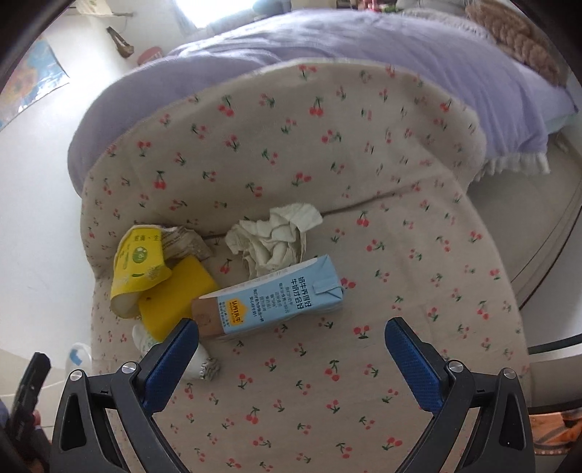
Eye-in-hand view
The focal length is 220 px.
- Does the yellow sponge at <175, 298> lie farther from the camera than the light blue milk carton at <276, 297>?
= Yes
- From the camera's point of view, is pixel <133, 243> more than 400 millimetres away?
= No
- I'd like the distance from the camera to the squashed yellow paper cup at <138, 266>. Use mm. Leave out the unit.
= 169
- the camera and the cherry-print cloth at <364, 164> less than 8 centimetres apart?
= No
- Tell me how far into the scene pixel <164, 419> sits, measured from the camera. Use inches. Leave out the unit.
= 7.0
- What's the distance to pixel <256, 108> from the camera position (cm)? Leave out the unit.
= 14.8
